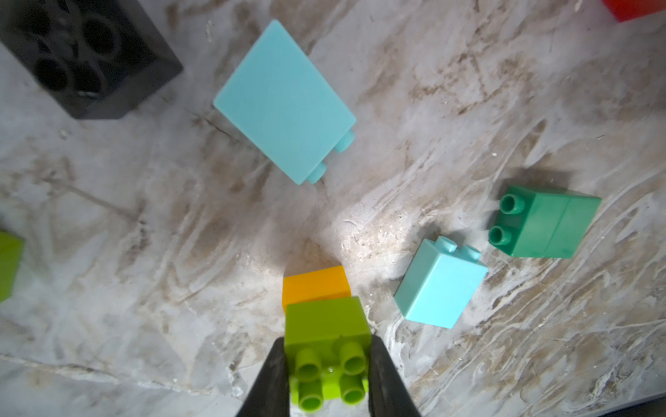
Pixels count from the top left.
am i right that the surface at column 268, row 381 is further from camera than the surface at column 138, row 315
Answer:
Nope.
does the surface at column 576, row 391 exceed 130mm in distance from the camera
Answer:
Yep.
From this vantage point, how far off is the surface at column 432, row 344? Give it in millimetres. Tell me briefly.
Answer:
Around 156mm.
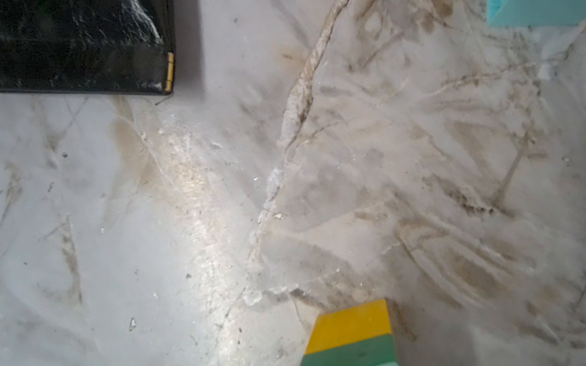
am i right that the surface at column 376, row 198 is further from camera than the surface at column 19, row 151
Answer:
Nope.
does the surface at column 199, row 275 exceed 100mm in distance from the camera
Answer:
Yep.
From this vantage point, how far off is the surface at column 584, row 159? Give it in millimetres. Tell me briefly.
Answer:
Around 143mm.
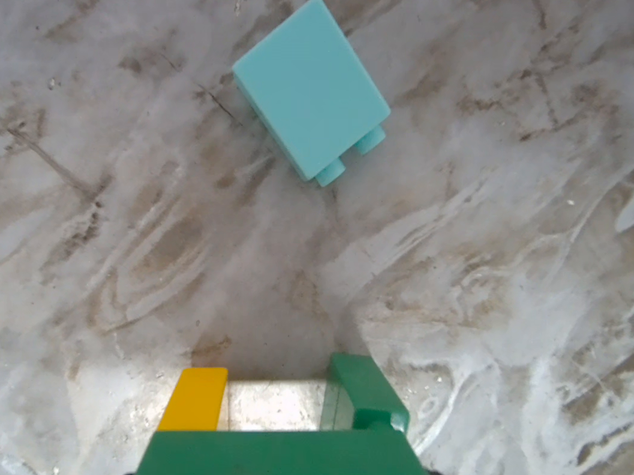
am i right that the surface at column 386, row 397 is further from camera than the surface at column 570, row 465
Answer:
Nope.
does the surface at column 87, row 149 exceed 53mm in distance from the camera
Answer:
Yep.
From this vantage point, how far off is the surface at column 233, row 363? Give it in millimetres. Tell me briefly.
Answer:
Around 141mm.
